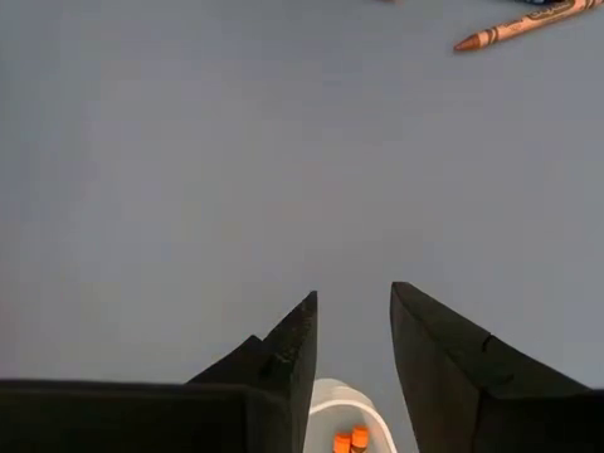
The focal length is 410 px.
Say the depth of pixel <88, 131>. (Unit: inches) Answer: 9.4 inches.
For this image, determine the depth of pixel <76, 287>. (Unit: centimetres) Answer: 23.2 centimetres.
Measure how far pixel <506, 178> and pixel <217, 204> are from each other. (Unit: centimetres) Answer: 16.6 centimetres.
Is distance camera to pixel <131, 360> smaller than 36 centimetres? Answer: Yes.
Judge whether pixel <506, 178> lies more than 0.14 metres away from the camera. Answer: Yes.
